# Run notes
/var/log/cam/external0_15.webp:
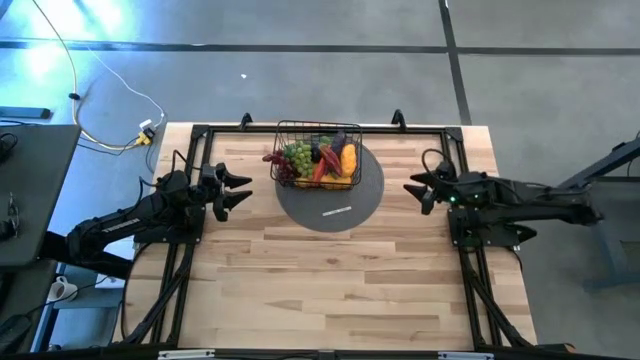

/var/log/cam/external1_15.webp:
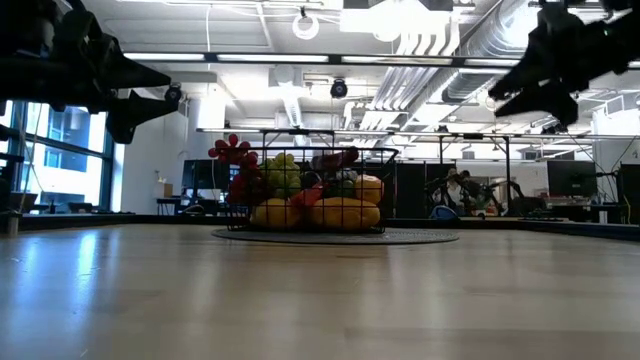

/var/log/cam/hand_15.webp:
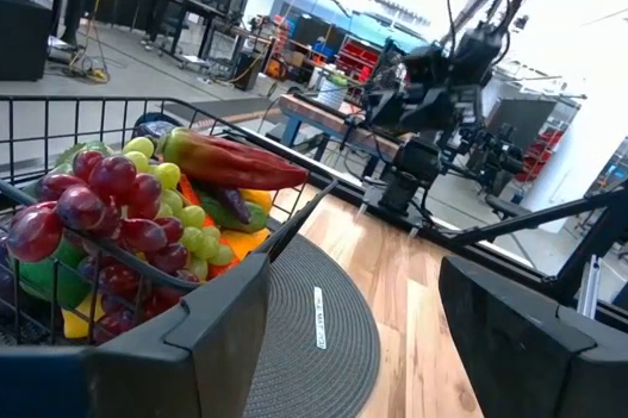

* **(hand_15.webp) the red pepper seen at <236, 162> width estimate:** 0.04 m
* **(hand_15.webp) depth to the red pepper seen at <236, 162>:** 0.34 m
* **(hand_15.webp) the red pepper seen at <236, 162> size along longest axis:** 0.13 m
